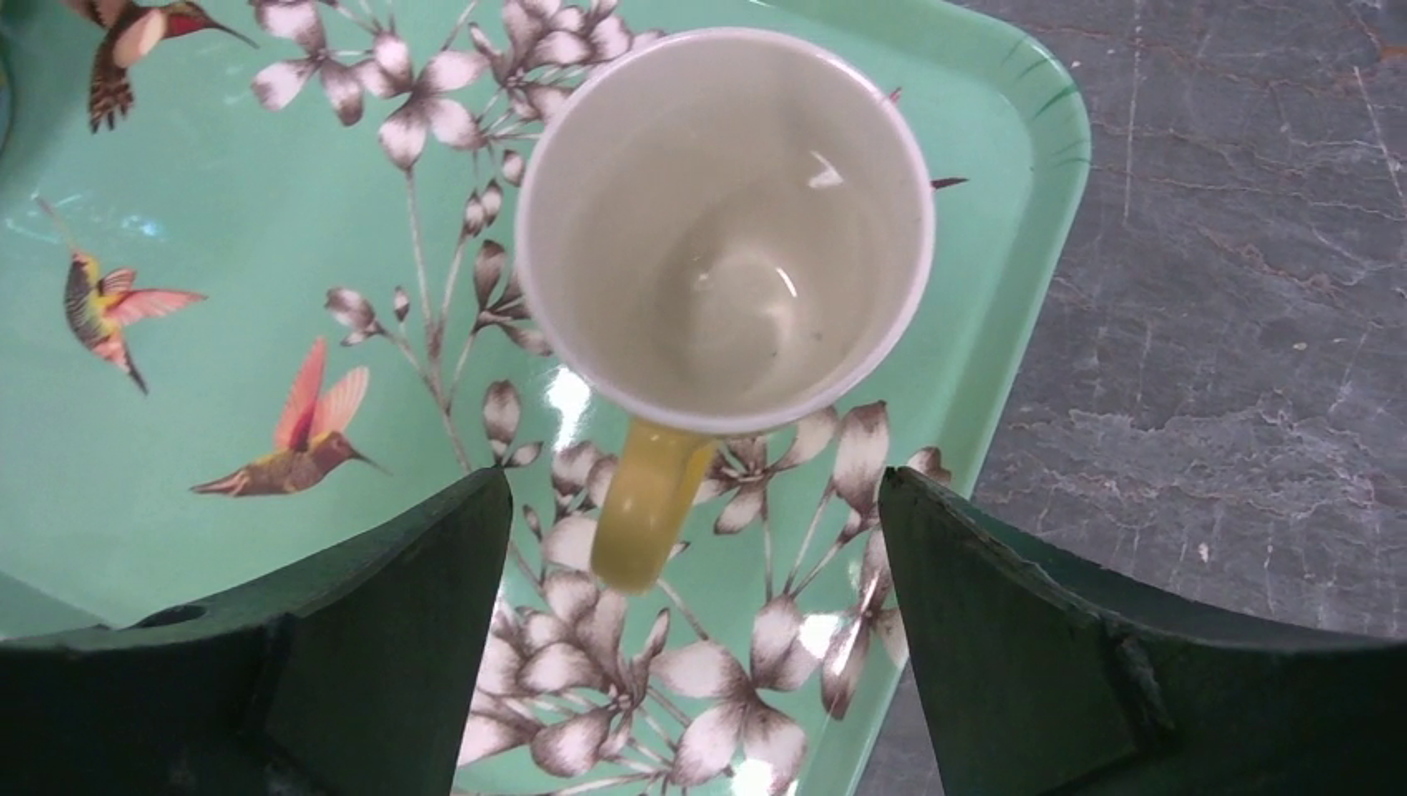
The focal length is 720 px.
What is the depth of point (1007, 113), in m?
0.24
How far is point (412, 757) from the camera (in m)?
0.10
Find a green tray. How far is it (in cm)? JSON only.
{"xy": [705, 687], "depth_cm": 22.9}
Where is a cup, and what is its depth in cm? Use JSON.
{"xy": [725, 232], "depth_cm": 22.9}
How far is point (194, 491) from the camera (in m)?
0.24
